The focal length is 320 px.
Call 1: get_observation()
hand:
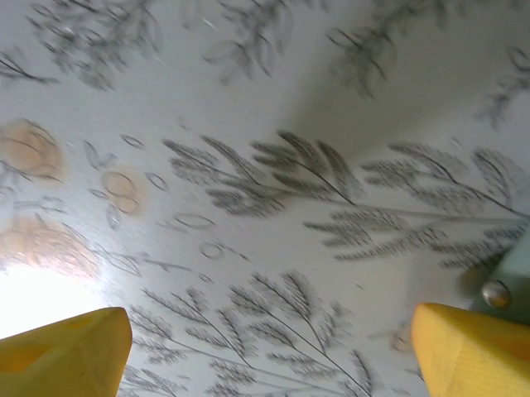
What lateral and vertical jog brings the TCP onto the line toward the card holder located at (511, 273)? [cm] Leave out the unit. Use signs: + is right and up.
(6.0, 2.1)
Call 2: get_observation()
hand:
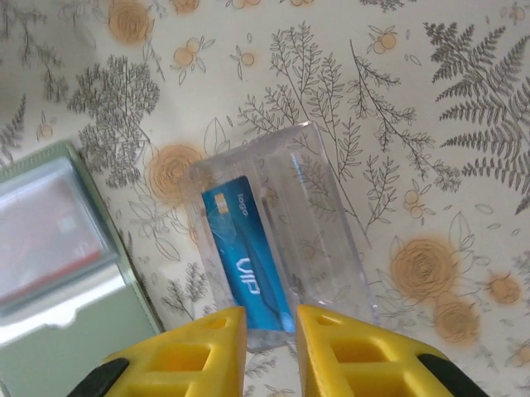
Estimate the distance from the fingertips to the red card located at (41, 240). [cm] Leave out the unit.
17.5
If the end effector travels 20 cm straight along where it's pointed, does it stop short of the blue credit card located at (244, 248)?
no
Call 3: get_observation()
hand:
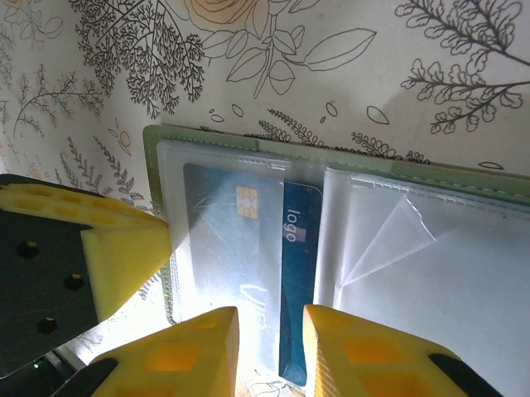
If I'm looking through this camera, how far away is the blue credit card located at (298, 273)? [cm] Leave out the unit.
11.1
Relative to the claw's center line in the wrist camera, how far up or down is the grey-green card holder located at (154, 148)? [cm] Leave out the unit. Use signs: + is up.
3.1
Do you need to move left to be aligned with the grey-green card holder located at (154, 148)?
yes
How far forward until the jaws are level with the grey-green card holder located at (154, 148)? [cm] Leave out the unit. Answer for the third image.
7.0
